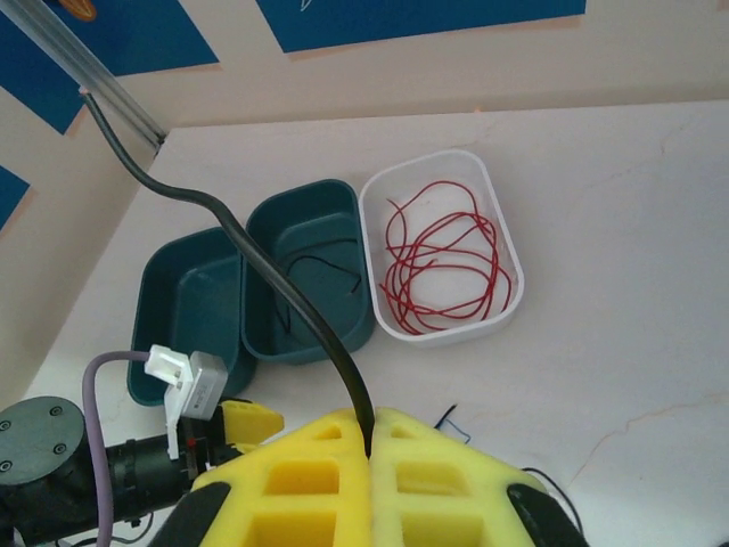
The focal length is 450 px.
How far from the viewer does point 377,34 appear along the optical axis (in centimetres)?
61.3

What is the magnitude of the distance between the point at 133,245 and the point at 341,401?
497mm

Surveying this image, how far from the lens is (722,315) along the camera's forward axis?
0.443 metres

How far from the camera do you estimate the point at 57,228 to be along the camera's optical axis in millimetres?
790

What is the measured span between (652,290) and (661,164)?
17.0cm

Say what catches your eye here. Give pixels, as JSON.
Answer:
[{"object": "black wire", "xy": [255, 259]}]

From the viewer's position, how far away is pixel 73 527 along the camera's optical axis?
0.997 feet

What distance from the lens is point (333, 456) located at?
0.072 meters

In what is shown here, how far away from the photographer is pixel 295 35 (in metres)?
0.646

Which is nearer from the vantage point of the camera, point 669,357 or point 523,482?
point 523,482

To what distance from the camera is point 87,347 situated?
706 mm

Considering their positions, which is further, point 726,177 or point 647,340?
point 726,177

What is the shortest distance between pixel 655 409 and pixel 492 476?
0.455 m

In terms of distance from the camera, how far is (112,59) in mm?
787

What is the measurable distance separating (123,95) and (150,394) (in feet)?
1.990

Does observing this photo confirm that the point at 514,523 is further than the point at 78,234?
No

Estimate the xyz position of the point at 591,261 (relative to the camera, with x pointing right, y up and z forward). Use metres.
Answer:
(0.263, 0.014, 0.511)

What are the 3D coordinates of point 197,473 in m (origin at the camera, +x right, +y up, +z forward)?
(-0.125, -0.152, 0.338)
